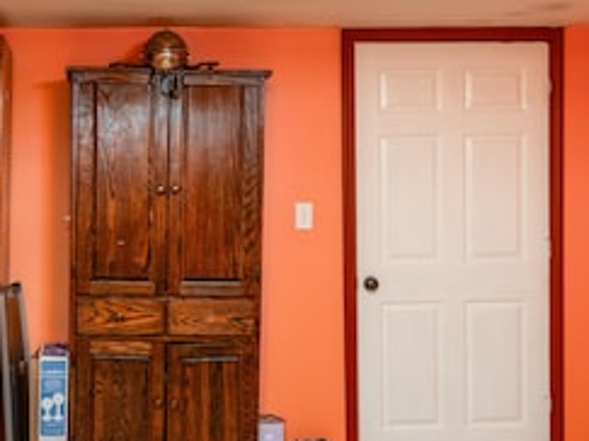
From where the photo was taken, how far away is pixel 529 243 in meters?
4.45

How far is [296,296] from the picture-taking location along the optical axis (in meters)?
4.27

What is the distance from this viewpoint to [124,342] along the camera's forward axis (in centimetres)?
380

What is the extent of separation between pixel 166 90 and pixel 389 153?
1.24 metres

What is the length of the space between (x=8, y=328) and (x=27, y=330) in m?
0.34

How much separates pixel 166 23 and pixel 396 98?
49.4 inches

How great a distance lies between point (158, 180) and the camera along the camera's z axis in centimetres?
383

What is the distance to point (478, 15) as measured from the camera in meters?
4.12

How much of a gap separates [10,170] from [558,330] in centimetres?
296

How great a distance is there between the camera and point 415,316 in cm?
436

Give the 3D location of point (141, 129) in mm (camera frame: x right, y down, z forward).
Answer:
(-729, -430, 3825)

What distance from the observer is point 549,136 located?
445cm

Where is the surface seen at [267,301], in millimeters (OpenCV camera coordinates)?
(-148, 421, 4252)

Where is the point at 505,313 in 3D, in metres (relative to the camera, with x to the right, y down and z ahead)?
(1.08, 0.49, 4.42)

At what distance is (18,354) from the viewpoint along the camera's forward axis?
389 centimetres

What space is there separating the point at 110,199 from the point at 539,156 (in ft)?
7.37

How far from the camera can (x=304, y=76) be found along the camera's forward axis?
14.1 ft

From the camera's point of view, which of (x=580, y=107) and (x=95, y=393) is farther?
(x=580, y=107)

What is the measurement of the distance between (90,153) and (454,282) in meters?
1.99
